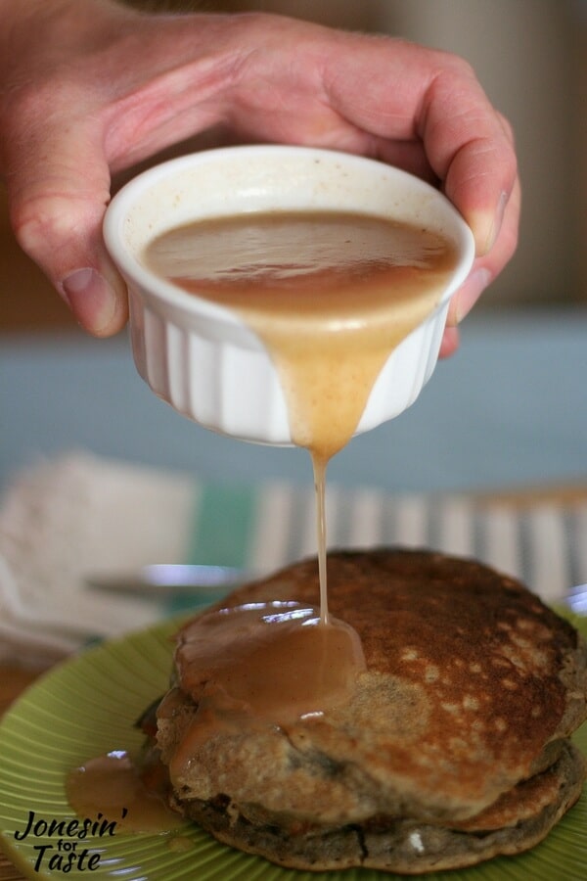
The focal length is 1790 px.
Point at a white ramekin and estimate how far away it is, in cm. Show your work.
Location: (218, 337)
Opposite edges: (130, 319), (459, 216)
Apparent span = √((459 − 130)² + (319 − 216)²) = 345 px
Physical span ≈ 8.4 cm
Distance = focal length × physical span / apparent span = 1790 × 8.4 / 345 = 43.6 cm
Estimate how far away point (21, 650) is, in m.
0.59
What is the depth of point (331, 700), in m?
0.44
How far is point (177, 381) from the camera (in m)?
0.43
